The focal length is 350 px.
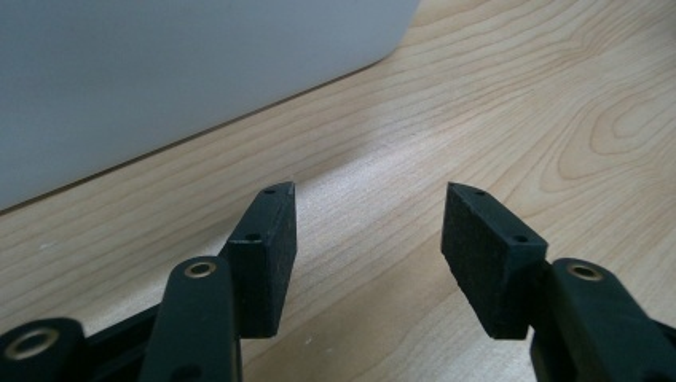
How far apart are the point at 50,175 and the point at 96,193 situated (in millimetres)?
14

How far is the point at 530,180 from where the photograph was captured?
15.5 cm

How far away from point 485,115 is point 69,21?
16.2 centimetres

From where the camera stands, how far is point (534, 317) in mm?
71

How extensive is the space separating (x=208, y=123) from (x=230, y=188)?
0.089ft

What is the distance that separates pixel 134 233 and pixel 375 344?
0.087m

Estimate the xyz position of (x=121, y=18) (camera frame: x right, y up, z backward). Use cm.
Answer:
(-5.1, 4.1, -8.0)

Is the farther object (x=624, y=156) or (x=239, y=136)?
(x=624, y=156)

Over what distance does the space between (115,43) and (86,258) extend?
0.067 meters

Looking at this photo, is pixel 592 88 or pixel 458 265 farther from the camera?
pixel 592 88

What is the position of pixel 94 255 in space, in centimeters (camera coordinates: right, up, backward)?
(-7.7, -2.0, -10.9)

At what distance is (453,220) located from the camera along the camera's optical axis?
9.4 centimetres

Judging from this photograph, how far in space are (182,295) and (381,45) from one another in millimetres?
140

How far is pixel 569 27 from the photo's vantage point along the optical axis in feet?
0.736

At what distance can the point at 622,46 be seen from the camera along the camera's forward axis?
0.223 m

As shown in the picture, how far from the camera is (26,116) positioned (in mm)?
87

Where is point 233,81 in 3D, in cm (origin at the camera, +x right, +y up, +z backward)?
(-3.7, 3.9, -12.1)

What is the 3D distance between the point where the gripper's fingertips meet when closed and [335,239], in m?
0.019

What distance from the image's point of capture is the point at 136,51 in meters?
0.090

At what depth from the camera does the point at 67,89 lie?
87 mm

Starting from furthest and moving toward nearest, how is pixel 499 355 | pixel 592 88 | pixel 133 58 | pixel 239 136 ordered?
pixel 592 88
pixel 239 136
pixel 499 355
pixel 133 58

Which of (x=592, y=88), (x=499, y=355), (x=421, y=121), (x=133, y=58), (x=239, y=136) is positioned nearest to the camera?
(x=133, y=58)

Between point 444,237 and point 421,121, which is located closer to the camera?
point 444,237

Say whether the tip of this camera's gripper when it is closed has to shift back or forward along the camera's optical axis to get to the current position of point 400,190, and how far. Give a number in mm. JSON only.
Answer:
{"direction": "forward", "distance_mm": 27}

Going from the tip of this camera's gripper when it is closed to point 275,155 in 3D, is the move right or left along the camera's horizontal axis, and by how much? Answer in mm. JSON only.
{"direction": "left", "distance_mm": 35}

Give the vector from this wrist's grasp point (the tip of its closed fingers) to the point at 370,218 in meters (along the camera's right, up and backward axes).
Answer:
(0.003, -0.003, -0.018)

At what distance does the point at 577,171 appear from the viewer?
0.532ft
